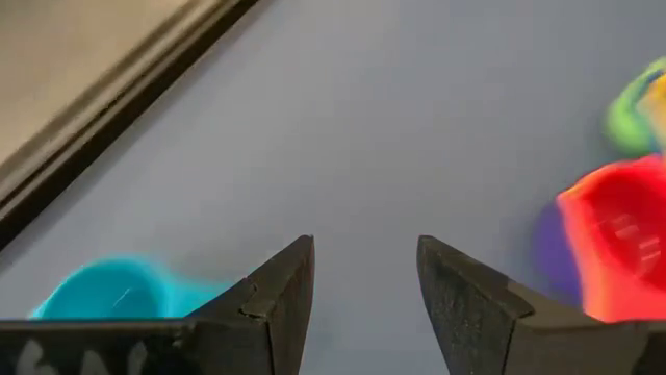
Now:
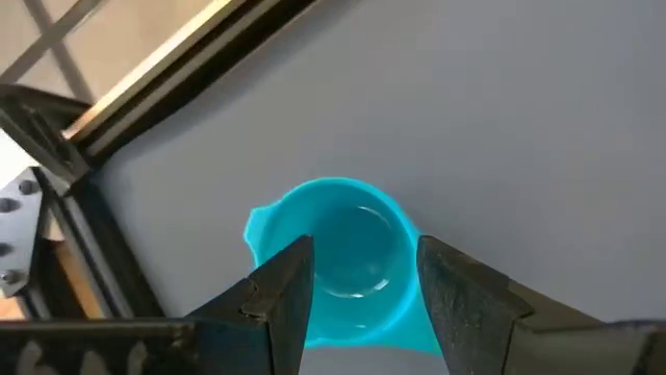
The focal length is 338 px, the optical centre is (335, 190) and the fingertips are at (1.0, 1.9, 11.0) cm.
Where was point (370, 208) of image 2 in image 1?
[142, 290]
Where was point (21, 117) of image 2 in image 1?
out of view
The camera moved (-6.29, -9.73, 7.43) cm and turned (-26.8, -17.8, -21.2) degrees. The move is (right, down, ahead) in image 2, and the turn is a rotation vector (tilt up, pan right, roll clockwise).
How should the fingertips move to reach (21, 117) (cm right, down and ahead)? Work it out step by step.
Match in image 1: out of view, so can't triangulate
Depth ≈ 19.8 cm
Right of the camera ≈ -18.7 cm
Down from the camera ≈ -4.4 cm
Offset = (right, down, depth) - fingertips = (-18.7, -4.4, 19.8) - (1.0, 1.9, 11.0) = (-19.7, -6.3, 8.8) cm
Would the fingertips close on that exact spot? no
